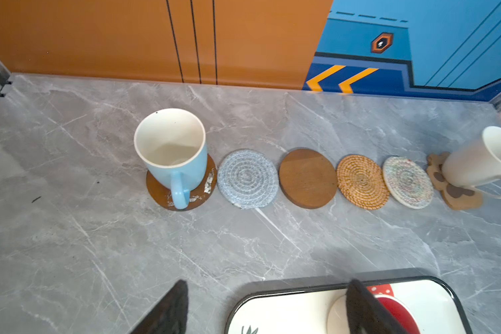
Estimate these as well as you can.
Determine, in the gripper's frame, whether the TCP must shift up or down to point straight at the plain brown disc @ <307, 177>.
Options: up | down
down
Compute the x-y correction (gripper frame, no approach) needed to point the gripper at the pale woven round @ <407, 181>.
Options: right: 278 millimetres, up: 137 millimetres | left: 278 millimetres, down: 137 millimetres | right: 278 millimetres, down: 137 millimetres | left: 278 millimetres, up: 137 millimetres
right: 278 millimetres, down: 137 millimetres
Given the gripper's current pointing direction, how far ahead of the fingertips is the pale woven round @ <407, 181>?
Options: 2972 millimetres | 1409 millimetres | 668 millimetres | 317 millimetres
317 millimetres
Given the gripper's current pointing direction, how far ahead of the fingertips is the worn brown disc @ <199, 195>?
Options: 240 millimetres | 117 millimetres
240 millimetres
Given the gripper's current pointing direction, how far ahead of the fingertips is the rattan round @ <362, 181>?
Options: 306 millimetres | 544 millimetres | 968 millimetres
306 millimetres
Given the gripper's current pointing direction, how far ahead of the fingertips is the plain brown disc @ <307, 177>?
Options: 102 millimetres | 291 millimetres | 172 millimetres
291 millimetres
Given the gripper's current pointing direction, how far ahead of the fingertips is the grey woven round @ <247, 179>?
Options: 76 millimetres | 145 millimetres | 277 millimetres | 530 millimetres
277 millimetres
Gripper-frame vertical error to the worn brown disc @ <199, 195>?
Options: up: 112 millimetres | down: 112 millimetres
down: 112 millimetres
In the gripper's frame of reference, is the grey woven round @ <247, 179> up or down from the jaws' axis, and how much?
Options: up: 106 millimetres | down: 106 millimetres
down: 106 millimetres
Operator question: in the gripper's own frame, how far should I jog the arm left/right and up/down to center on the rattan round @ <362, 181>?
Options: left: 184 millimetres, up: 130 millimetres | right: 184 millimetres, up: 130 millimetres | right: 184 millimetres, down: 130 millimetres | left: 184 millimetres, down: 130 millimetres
right: 184 millimetres, down: 130 millimetres
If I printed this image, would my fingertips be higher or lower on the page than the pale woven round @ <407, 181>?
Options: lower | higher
lower
